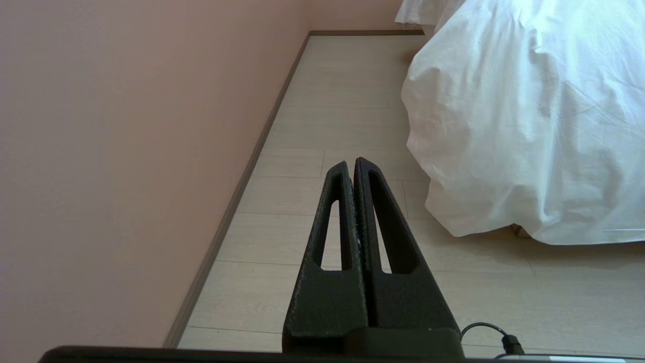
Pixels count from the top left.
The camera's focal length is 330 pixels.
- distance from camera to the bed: 632 millimetres.
